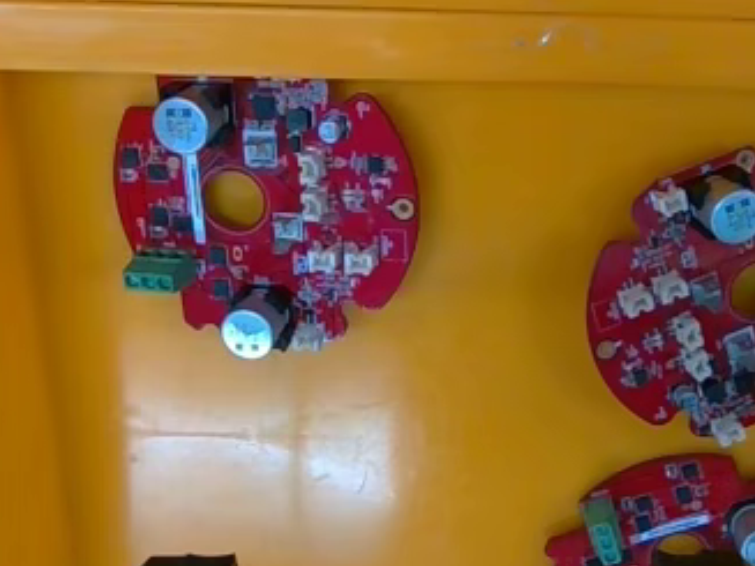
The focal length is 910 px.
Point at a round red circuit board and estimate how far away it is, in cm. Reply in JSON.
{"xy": [347, 213], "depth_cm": 25.7}
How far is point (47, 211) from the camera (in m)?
0.274
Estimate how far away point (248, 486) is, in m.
0.306
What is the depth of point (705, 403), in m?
0.280
